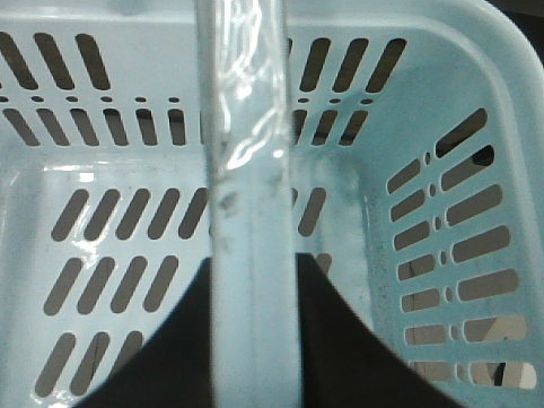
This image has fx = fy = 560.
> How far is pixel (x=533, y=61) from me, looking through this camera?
21.1 centimeters.
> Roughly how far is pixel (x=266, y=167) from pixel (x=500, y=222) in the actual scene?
16.1 centimeters.
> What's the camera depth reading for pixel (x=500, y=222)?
22.4 centimeters.
